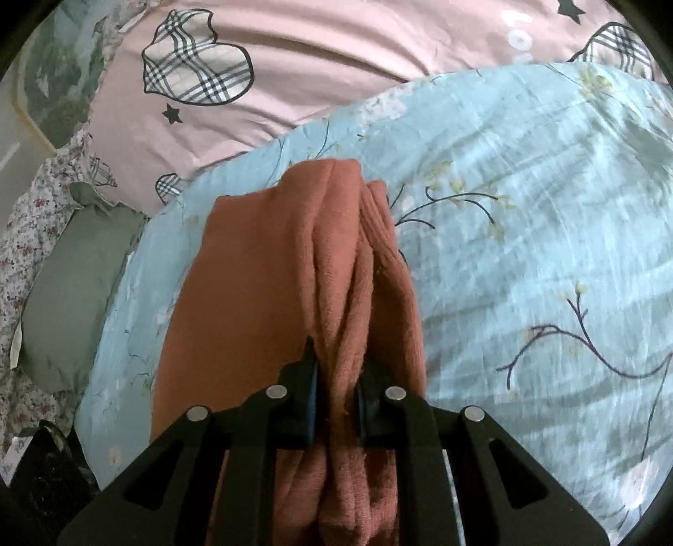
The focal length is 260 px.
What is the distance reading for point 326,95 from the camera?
0.262 m

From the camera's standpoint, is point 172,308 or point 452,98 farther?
point 172,308

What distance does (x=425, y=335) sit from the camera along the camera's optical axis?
0.418 feet

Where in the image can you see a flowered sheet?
[25,235]

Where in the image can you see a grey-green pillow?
[80, 290]

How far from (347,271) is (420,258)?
0.175 ft

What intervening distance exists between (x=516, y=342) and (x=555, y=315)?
0.025m

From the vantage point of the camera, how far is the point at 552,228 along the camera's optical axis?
101mm

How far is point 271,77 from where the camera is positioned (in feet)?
0.800

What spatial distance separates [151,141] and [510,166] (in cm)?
53.6

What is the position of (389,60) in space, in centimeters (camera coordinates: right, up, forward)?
(6.1, 23.7, 20.4)

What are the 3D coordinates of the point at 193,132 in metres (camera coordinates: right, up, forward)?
(-0.230, 0.239, 0.330)

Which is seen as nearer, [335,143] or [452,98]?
[452,98]

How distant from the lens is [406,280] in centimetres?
11.8

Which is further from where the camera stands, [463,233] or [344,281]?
[463,233]

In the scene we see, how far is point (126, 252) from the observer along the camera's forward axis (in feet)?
1.818

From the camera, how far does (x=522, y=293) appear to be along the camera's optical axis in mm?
103

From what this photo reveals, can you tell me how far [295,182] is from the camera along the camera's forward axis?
15.1cm

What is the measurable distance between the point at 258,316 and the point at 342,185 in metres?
0.088

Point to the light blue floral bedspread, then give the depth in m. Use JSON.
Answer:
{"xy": [526, 235], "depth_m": 0.110}
